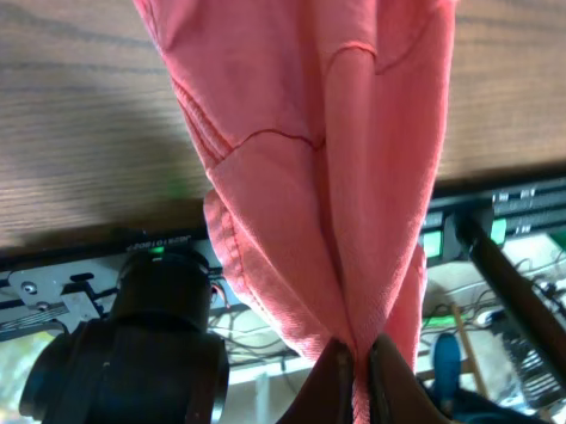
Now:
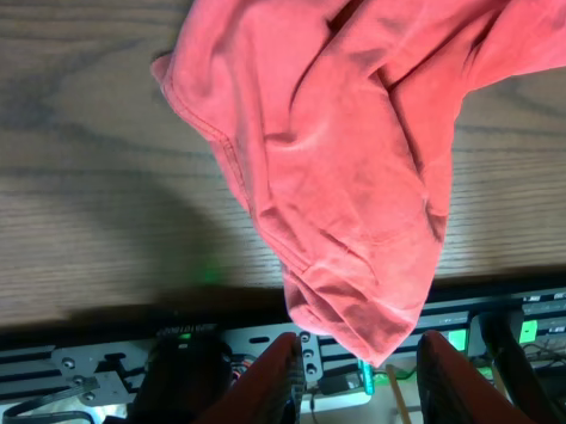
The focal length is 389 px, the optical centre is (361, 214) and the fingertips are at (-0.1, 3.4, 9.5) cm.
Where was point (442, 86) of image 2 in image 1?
out of view
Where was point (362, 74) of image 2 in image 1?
out of view
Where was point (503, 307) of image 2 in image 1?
[475, 206]
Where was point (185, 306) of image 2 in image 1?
[153, 223]
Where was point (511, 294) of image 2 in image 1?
[482, 191]
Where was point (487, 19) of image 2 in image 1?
out of view
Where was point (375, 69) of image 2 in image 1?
out of view
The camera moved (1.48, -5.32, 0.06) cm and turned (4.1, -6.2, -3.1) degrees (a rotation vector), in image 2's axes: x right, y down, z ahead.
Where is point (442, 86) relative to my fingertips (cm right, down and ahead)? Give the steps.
In image 1: out of view, so can't triangulate
Estimated depth ≈ 23.7 cm
Right of the camera = (x − centre x) × depth ÷ focal length = (442 − 361) × 23.7 ÷ 389 = 4.9 cm
Down from the camera = (y − centre y) × depth ÷ focal length = (86 − 214) × 23.7 ÷ 389 = -7.8 cm
Offset = (right, down, depth) − fingertips = (4.9, -7.8, 23.7) − (-0.1, 3.4, 9.5) = (5.0, -11.2, 14.2) cm
If I closed now, would that point be between the fingertips? no
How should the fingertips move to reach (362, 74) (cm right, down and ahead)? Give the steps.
In image 1: out of view, so can't triangulate
Estimated depth ≈ 22.6 cm
Right of the camera = (x − centre x) × depth ÷ focal length = (362 − 361) × 22.6 ÷ 389 = 0.1 cm
Down from the camera = (y − centre y) × depth ÷ focal length = (74 − 214) × 22.6 ÷ 389 = -8.1 cm
Offset = (right, down, depth) − fingertips = (0.1, -8.1, 22.6) − (-0.1, 3.4, 9.5) = (0.2, -11.5, 13.1) cm
If I closed now, would that point be between the fingertips? no
